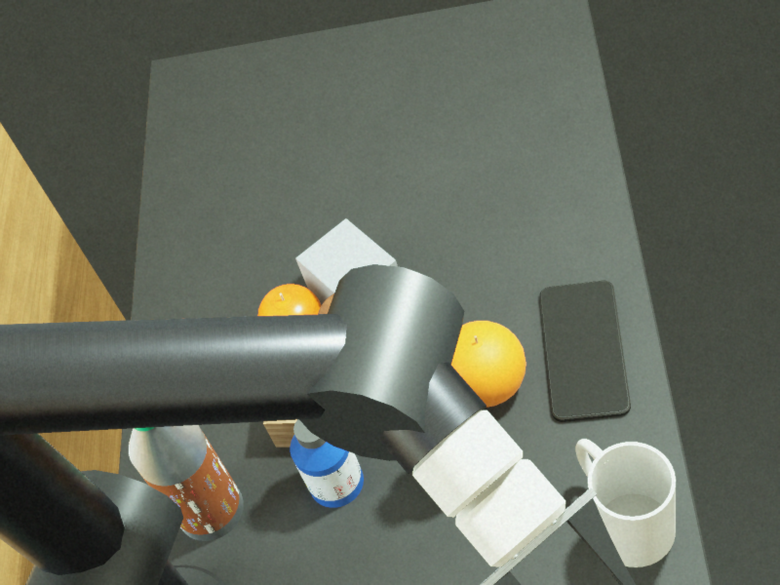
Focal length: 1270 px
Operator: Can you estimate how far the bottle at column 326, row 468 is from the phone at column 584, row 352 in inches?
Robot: 11.3 inches.
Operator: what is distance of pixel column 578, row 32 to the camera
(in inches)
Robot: 59.4 inches.
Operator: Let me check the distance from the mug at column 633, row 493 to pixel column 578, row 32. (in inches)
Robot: 23.8 inches.
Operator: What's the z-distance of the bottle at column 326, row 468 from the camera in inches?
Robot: 45.2 inches.
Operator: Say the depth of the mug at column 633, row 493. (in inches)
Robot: 45.6 inches.
